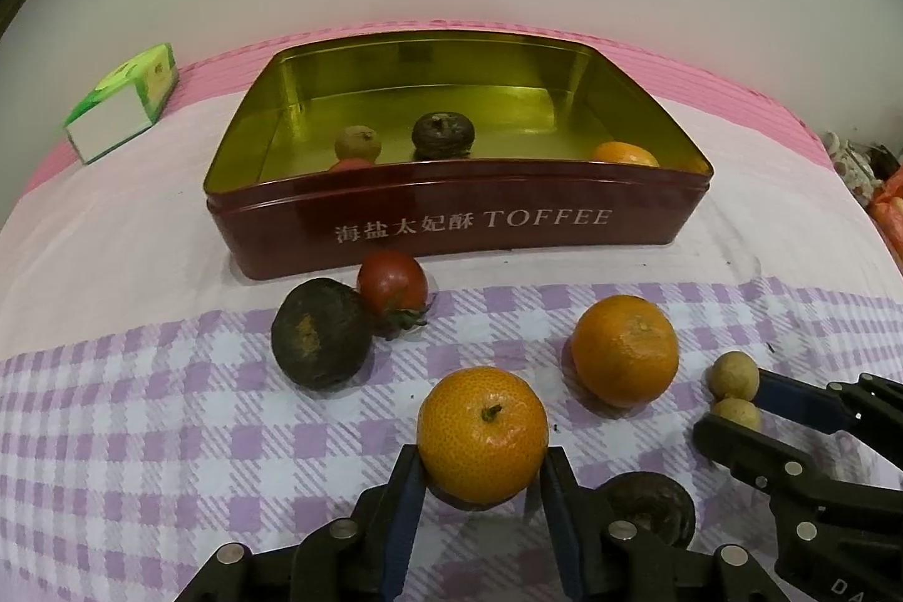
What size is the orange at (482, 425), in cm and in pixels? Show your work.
Real span ≈ 4.2 cm
Edges: (482, 367), (482, 505)
Span in the image = 505 - 367 = 138 px
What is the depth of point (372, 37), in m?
0.191
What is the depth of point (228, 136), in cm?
12.6
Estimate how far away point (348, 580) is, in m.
0.065
